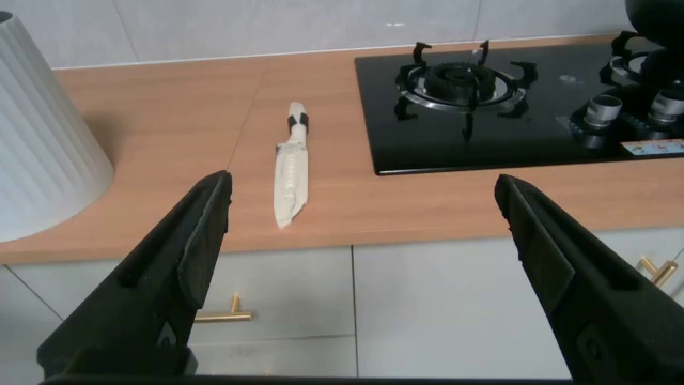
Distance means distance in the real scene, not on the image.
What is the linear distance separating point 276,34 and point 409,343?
2.358 ft

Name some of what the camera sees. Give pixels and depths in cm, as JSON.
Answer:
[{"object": "knife", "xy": [290, 165], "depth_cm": 43.6}]

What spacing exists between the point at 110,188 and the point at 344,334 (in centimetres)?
42.0

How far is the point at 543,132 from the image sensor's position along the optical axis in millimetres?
490

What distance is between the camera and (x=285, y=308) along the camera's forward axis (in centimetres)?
51.8

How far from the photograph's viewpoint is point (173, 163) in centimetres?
47.0

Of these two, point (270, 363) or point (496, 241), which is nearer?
point (496, 241)

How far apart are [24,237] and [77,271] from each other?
0.063 m

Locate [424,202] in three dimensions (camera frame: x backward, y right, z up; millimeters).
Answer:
(-398, 97, -14)

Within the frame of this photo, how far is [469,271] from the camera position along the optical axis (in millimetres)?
471

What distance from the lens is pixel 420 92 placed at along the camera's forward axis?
0.586 meters

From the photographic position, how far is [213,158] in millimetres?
473

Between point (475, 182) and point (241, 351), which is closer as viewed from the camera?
point (475, 182)

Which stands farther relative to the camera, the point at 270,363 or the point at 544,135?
the point at 270,363

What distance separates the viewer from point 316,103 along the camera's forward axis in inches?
22.82

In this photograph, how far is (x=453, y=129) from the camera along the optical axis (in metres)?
0.502

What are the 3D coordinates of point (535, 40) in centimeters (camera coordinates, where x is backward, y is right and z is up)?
(-80.5, 45.5, 34.9)

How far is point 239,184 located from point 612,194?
1.435 ft
